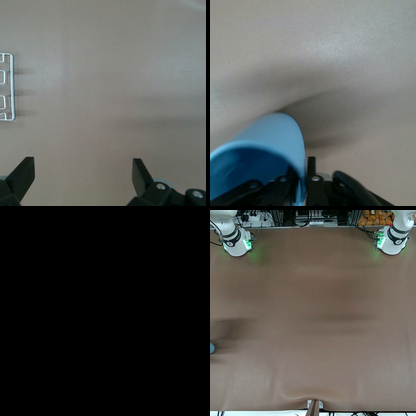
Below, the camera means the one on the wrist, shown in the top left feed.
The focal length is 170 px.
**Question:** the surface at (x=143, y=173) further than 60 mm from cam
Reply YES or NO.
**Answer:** YES

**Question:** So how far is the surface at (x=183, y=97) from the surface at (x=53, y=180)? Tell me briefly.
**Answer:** The estimated distance from the surface at (x=53, y=180) to the surface at (x=183, y=97) is 556 mm.

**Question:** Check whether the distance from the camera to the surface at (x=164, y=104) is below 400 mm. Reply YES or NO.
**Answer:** NO

